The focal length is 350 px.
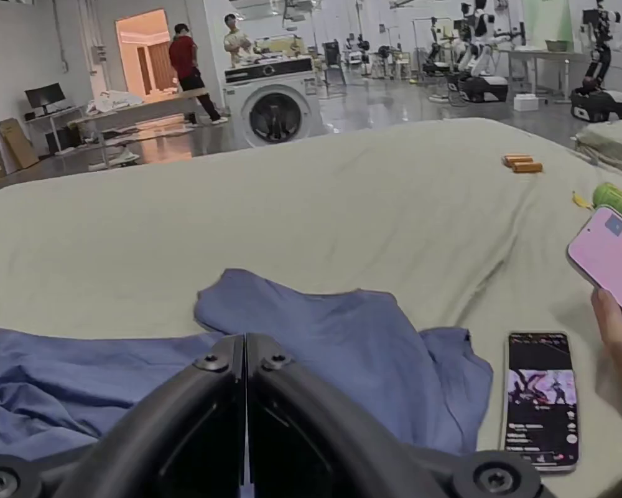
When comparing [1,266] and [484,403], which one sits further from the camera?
[1,266]

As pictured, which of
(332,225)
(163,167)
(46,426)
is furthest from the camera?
(163,167)

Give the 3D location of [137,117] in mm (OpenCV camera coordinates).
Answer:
(-1161, -861, 2054)

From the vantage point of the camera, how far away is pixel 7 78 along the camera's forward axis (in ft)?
12.761

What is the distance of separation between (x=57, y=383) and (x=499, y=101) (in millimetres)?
5532

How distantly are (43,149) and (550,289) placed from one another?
7.035m

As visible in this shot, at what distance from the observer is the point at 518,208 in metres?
0.568

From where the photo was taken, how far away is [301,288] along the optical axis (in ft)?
1.544

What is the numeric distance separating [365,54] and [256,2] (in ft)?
9.268

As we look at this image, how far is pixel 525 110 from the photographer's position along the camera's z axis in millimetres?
3773

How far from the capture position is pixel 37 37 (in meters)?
4.417

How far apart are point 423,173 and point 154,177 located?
766 mm

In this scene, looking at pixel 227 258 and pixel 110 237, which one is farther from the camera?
pixel 110 237

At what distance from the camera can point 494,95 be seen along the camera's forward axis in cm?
428.0

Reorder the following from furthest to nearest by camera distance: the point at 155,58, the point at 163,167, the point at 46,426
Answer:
the point at 155,58, the point at 163,167, the point at 46,426

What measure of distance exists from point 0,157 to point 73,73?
242.1 centimetres

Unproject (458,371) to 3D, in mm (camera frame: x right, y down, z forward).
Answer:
(139, 118, 309)

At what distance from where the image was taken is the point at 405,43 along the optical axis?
7.064 metres

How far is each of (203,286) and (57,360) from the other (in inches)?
8.86

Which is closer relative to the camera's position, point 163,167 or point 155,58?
point 163,167

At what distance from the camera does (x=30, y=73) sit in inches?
174.72

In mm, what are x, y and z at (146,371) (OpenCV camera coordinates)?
(-172, 141, 347)

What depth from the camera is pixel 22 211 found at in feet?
2.715
